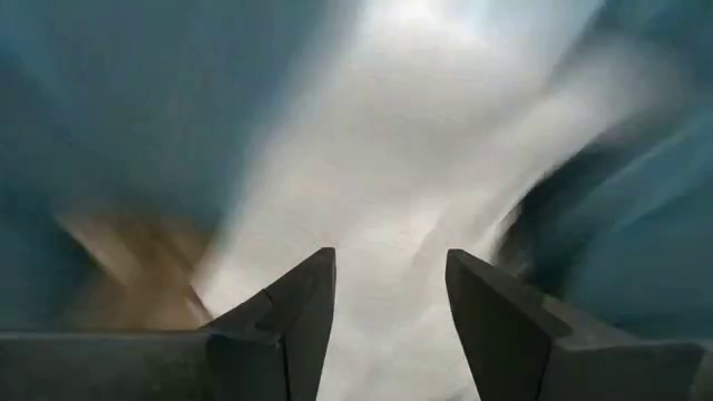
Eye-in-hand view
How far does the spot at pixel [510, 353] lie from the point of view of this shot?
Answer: About 6.9cm
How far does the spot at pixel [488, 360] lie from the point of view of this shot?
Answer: About 7.8cm
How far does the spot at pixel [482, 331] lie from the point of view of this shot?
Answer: About 8.1cm
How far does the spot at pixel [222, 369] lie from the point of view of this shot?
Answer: About 3.9cm
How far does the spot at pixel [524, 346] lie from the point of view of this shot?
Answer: About 6.4cm
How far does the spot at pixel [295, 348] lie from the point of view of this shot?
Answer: About 6.5cm
